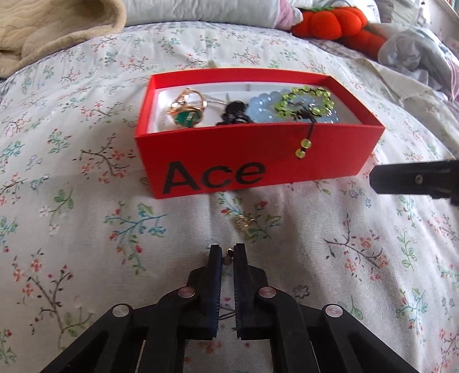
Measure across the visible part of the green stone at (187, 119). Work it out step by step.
Real size ≈ 1.8 cm
Edges: (174, 119), (200, 119)
Size in the image = 200 − 174 = 26 px
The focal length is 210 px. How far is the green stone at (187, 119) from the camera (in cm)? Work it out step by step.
Depth = focal length × real size / size in the image = 210 × 1.8 / 26 = 14.5 cm
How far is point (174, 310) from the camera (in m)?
0.064
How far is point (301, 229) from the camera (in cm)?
13.6
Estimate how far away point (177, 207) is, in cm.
14.6
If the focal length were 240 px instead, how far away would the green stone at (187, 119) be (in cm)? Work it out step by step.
Depth = focal length × real size / size in the image = 240 × 1.8 / 26 = 16.6 cm
